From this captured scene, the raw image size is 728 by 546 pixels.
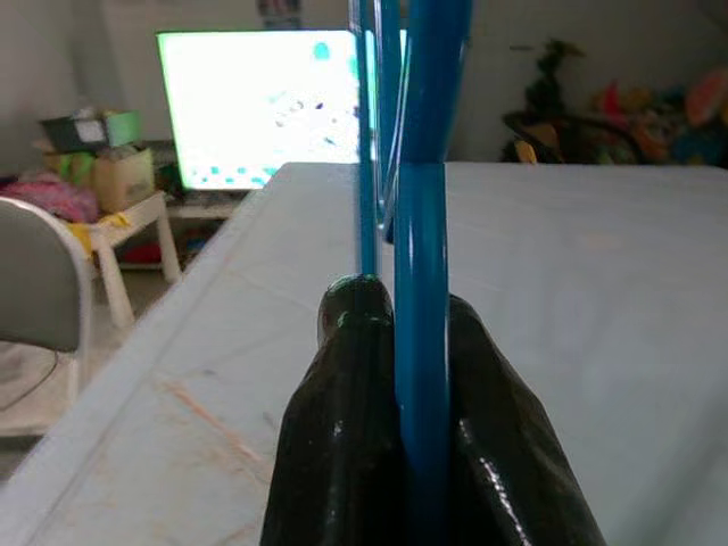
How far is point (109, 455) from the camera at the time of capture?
203 millimetres

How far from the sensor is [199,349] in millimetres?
277

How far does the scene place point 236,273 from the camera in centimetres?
38.4

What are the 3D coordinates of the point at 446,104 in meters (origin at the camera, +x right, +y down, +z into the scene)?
(0.010, -0.022, 0.060)

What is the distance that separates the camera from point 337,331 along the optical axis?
75 millimetres

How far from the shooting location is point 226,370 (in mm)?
260

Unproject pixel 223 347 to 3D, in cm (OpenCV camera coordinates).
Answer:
(-9.0, 4.6, 28.1)

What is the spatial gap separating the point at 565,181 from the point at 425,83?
904 mm

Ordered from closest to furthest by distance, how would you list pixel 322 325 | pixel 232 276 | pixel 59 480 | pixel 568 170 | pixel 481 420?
1. pixel 481 420
2. pixel 322 325
3. pixel 59 480
4. pixel 232 276
5. pixel 568 170

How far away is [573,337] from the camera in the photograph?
30.2cm

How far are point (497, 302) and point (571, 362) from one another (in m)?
0.082

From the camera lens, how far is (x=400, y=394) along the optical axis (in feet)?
0.201

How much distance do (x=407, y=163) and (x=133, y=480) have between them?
0.195m

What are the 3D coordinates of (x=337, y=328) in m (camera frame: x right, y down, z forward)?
(-0.006, 0.009, 0.077)

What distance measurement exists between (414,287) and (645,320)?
32.4cm

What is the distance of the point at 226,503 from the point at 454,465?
0.160 m

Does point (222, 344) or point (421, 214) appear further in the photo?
point (222, 344)

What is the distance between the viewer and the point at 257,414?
0.752 feet

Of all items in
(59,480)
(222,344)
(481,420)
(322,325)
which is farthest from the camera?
(222,344)

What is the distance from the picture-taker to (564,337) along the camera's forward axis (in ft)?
0.991

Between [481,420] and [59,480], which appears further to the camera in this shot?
[59,480]

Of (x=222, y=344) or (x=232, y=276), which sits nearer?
(x=222, y=344)

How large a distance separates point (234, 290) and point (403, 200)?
0.309 metres
